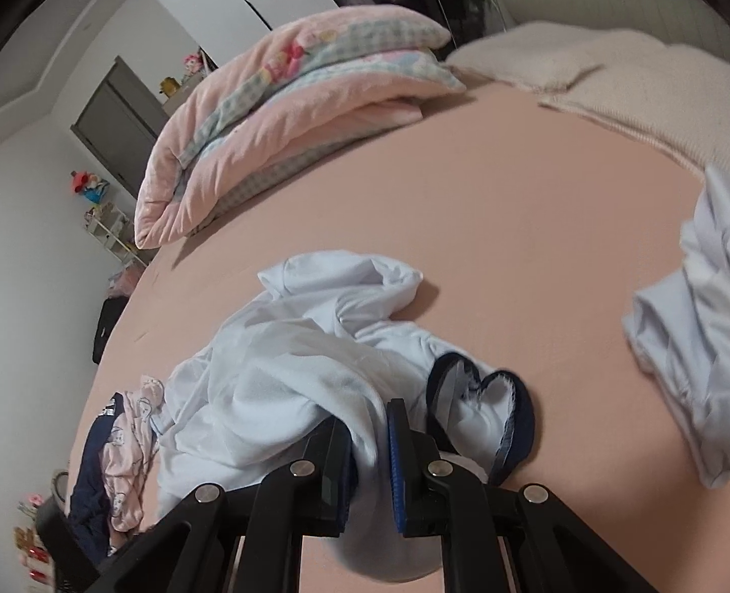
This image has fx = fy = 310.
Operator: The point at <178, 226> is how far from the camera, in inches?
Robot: The depth is 28.5 inches.
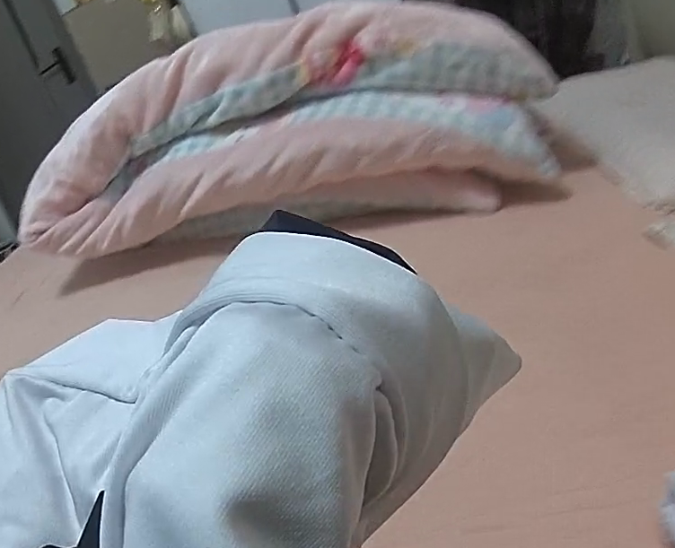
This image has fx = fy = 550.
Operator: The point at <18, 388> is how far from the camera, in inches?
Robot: The depth is 5.4 inches.
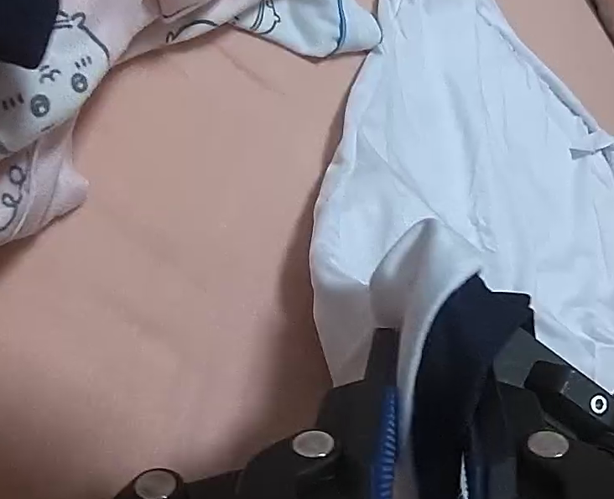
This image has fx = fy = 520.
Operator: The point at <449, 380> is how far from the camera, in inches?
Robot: The depth is 4.0 inches.
